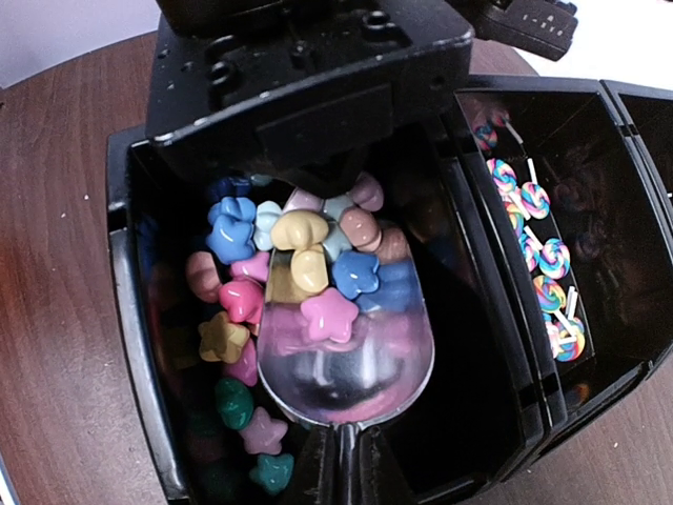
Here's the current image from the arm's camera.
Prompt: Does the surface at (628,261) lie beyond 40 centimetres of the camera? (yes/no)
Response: No

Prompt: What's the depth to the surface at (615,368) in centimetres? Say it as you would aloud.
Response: Sixteen centimetres

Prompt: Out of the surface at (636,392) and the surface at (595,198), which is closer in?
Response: The surface at (595,198)

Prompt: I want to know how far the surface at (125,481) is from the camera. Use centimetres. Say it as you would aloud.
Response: Fifteen centimetres

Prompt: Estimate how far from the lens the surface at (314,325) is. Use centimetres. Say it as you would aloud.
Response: Twelve centimetres

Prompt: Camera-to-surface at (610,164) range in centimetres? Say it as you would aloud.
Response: Sixteen centimetres

